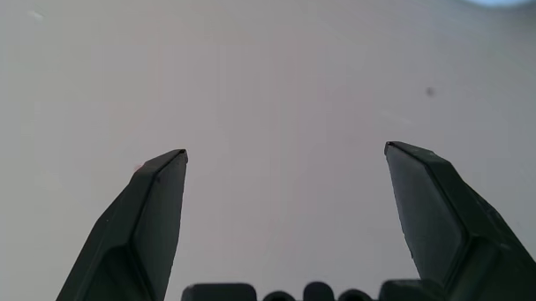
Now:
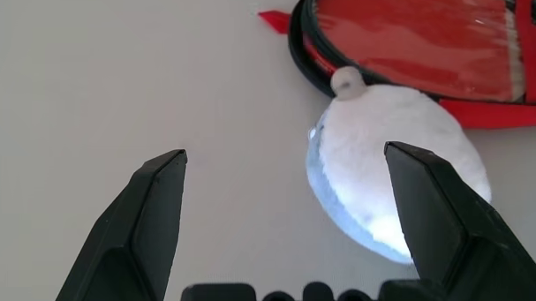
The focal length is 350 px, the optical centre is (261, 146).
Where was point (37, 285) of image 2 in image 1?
[202, 49]
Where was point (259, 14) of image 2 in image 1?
out of view
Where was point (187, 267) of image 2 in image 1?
[313, 48]
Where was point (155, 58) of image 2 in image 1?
out of view
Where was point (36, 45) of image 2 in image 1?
out of view
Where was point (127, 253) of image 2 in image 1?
on the gripper
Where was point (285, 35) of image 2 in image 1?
out of view
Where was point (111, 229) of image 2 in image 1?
on the gripper
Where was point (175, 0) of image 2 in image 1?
out of view
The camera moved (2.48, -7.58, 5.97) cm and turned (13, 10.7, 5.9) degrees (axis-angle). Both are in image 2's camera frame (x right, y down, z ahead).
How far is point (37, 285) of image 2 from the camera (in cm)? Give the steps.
Same point in image 1: (202, 49)
Lens distortion: small
Corrected for the turn = (202, 49) rotated by (-13, -10.7, -5.9) degrees = (129, 138)
Disparity in y = 138 - 285 = -147 px
Pixels from centre = 138 - 146 = -8 px
Depth = (focal length * move down - pixels from centre * move ahead) / disparity = (350 * (-7.58) - (-8) * 5.97) / (-147) = (-2653 - (-47.76)) / (-147) = -2605.24 / (-147) = 17.7 cm
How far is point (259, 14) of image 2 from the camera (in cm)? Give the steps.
Same point in image 1: out of view, so can't triangulate
Depth by eye ~ 30.4 cm
